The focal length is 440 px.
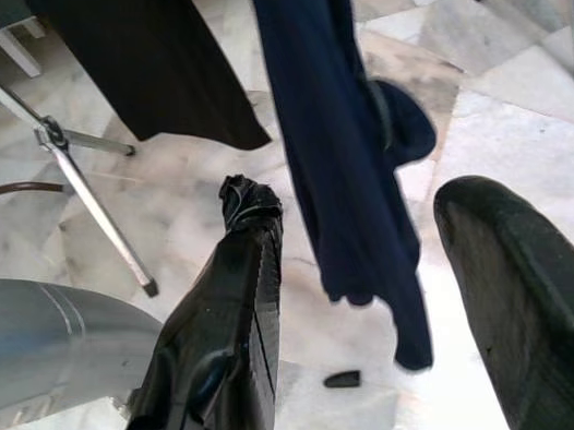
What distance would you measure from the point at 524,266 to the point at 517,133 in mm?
995

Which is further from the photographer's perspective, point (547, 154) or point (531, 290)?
point (547, 154)

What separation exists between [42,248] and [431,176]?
926mm

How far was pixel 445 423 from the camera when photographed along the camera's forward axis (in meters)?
0.690

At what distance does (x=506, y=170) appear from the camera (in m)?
0.890

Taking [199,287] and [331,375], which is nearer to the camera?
[199,287]

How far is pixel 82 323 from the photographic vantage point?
33.2 cm

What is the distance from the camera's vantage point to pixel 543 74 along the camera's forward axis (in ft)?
3.240

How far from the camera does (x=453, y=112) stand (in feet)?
3.257

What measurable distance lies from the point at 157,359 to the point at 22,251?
121.6 cm

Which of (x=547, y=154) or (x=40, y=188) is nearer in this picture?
(x=547, y=154)

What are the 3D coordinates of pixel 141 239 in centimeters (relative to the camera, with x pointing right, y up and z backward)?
(-33.1, -5.6, -102.8)

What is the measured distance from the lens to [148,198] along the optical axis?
108.7 centimetres

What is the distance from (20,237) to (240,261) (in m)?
1.246

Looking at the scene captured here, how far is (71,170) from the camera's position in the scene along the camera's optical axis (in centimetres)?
84.8

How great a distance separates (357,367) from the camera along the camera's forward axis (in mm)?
771

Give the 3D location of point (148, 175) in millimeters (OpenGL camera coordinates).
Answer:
(-344, 99, -1126)
